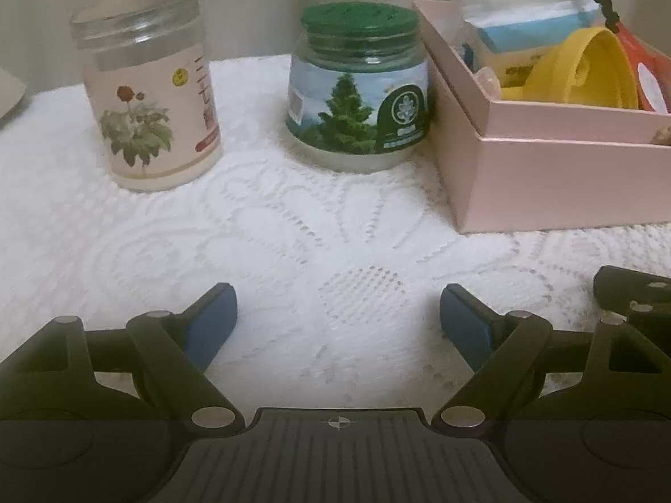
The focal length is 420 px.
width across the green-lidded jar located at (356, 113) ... 7.6 cm
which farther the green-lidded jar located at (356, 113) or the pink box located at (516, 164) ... the green-lidded jar
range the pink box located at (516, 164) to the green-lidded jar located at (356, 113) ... 8.5 cm
